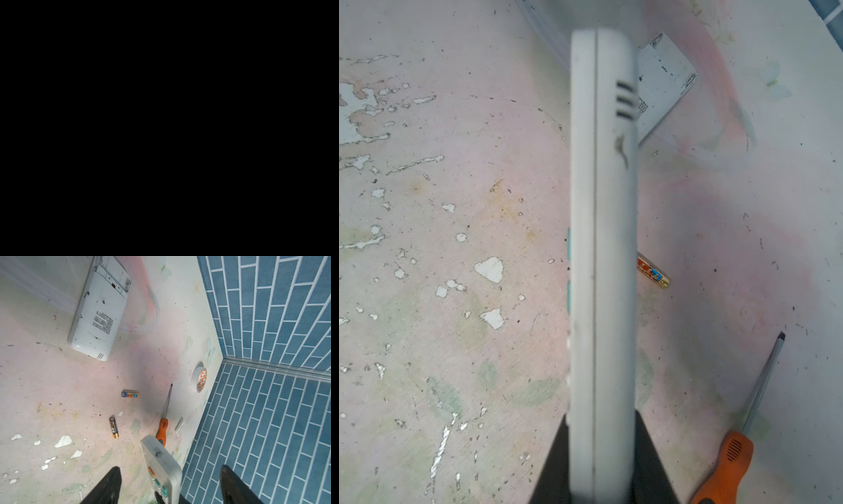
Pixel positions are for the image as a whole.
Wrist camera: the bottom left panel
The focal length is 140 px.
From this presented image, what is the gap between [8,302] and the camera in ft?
0.483

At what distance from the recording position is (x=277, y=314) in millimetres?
451

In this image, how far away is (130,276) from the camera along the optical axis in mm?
245

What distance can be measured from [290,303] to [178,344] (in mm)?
339

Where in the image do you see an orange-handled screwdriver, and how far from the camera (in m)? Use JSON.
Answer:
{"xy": [162, 428], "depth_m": 0.401}

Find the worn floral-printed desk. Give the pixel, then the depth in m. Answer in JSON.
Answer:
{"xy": [29, 385], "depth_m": 0.169}

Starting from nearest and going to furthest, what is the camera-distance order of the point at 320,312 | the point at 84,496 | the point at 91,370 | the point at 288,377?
the point at 91,370 < the point at 84,496 < the point at 320,312 < the point at 288,377

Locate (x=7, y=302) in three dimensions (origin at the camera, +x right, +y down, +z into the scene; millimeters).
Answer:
(-154, -71, 147)

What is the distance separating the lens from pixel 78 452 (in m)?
0.232

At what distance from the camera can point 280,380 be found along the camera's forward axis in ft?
2.195

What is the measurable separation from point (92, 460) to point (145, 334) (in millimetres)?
250

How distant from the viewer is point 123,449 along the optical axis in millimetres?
313

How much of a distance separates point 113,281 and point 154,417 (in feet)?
0.956

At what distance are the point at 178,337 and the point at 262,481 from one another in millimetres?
678

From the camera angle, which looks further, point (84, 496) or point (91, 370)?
point (84, 496)

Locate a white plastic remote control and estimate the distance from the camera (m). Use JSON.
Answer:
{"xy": [98, 318], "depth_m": 0.199}

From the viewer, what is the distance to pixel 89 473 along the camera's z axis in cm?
25.7

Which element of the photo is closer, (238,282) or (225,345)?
(238,282)

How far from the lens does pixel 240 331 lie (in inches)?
23.42

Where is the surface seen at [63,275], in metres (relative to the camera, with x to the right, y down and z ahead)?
(-0.119, -0.114, 0.177)

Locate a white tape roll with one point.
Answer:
(199, 379)
